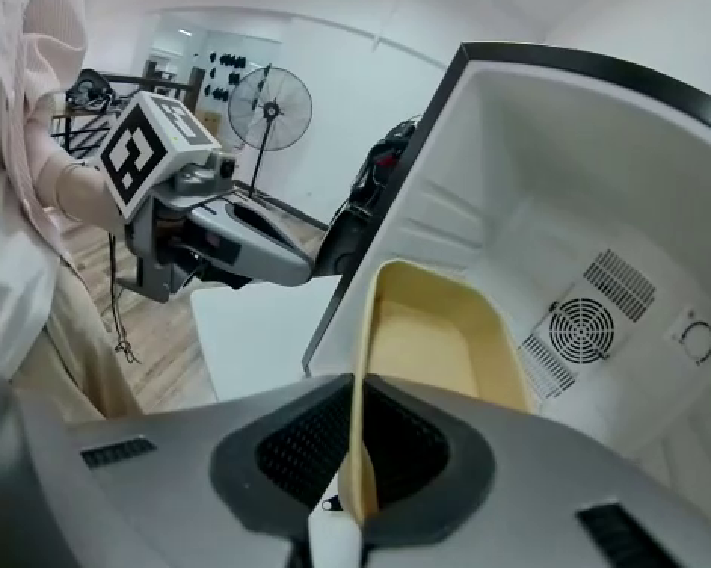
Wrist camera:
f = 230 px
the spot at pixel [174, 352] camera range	91.2 centimetres.
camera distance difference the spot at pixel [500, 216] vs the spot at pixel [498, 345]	11.8 centimetres.
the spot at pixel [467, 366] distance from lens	16.0 centimetres.
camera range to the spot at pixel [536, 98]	10.6 centimetres.
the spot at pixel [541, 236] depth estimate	24.8 centimetres.
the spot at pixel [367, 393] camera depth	10.6 centimetres.
